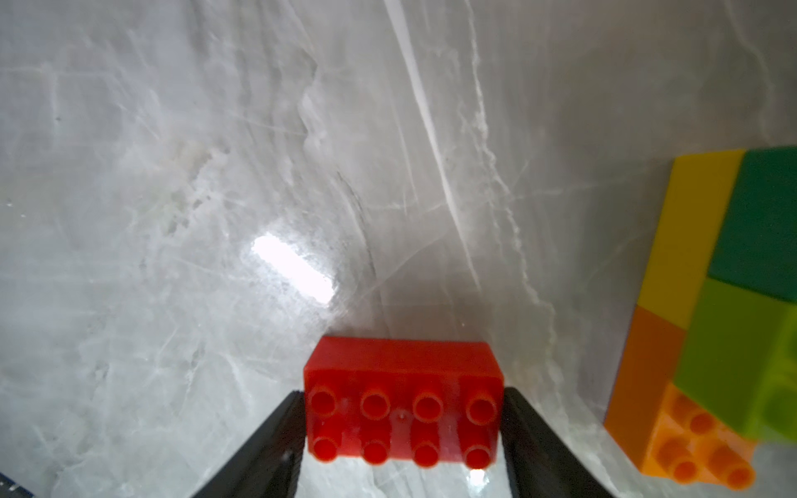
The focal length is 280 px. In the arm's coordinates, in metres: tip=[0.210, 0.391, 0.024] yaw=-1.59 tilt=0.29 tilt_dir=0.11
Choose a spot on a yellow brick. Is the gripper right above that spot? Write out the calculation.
Yellow brick: pixel (704, 173)
Going straight down, the gripper lands at: (397, 407)
Gap right in the picture: about 0.088 m
Gap up in the picture: about 0.073 m
Picture right, in the arm's axes = (cos(yaw), sin(yaw)) = (cos(-1.59), sin(-1.59)) = (-0.019, -1.000)
Picture up, in the arm's axes = (-sin(yaw), cos(yaw)) = (1.000, -0.019)
Move = gap right * picture right + gap up * picture up = 0.088 * (-0.019, -1.000) + 0.073 * (1.000, -0.019) = (0.071, -0.089) m
Goal = tip + move = (0.210, 0.391) + (0.071, -0.089) = (0.281, 0.302) m
Length of the move = sqrt(0.071^2 + (-0.089)^2) = 0.114 m
Lined up (within 0.02 m)? 0.114 >= 0.02, so no
